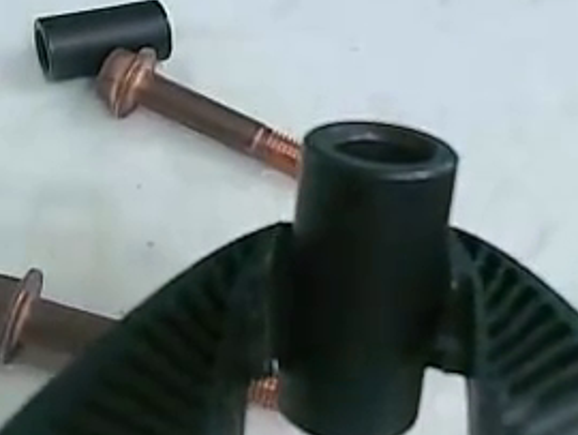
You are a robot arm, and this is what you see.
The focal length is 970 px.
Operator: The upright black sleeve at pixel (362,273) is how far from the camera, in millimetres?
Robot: 122
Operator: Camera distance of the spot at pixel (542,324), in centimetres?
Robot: 11
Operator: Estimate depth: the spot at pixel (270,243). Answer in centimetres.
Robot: 13
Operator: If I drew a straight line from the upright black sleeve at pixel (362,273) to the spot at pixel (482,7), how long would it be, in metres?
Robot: 0.22
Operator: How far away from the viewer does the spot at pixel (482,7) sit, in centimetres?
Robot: 32
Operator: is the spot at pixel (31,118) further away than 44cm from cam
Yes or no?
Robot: No
